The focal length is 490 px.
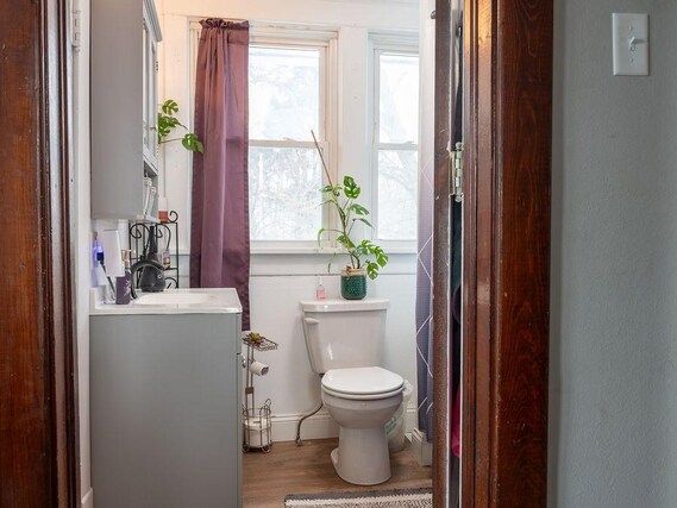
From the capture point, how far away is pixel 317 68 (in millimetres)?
2699

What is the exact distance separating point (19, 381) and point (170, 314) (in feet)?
2.61

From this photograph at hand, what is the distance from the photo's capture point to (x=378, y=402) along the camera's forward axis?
202 centimetres

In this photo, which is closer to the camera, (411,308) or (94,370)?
(94,370)

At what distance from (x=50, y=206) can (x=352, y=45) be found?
2155mm

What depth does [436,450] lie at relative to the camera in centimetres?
109

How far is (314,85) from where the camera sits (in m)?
2.70

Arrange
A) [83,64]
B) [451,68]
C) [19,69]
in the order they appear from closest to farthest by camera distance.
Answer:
[19,69], [451,68], [83,64]

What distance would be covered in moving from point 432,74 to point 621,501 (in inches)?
68.5

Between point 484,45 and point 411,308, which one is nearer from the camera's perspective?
point 484,45

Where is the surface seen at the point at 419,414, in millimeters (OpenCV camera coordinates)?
(378, 753, 2308)

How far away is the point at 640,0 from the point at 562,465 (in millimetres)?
776

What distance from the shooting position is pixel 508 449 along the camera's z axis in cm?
79

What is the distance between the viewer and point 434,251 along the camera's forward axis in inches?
42.8

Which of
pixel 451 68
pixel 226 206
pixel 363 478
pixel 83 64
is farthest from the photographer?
pixel 226 206

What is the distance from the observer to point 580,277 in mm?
810

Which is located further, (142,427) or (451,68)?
(142,427)

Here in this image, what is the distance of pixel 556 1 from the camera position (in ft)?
2.60

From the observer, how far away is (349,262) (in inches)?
104

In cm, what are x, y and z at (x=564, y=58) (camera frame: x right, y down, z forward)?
(36, -31, 80)

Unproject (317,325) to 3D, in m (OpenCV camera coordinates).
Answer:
(-0.11, 0.35, 2.38)

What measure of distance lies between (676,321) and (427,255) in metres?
1.38

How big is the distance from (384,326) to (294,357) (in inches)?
20.1
